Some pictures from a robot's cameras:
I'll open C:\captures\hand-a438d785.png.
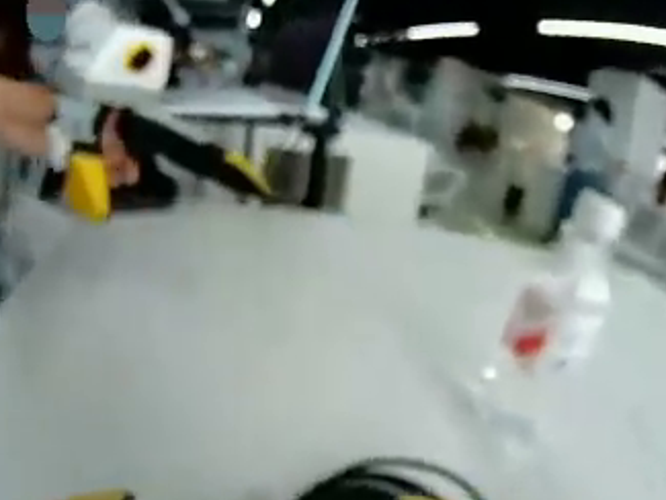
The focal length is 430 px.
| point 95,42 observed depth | 25 cm. |
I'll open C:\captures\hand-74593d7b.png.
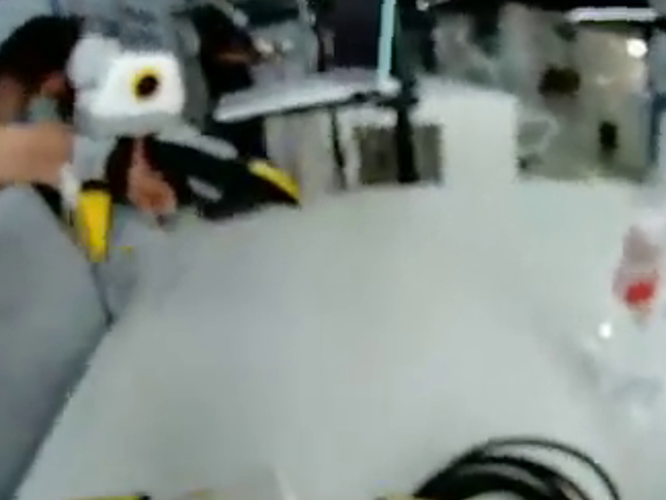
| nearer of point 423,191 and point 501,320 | Point 501,320. |
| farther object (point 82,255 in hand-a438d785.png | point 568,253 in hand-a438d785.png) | Point 82,255 in hand-a438d785.png. |
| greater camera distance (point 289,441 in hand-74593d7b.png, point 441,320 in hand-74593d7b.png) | Point 441,320 in hand-74593d7b.png. |
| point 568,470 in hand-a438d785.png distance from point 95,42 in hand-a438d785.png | 46 cm. |
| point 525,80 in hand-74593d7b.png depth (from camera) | 477 cm. |
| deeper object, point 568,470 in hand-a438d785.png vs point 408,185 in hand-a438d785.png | Point 408,185 in hand-a438d785.png. |
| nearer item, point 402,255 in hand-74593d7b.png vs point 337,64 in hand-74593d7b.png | Point 402,255 in hand-74593d7b.png. |
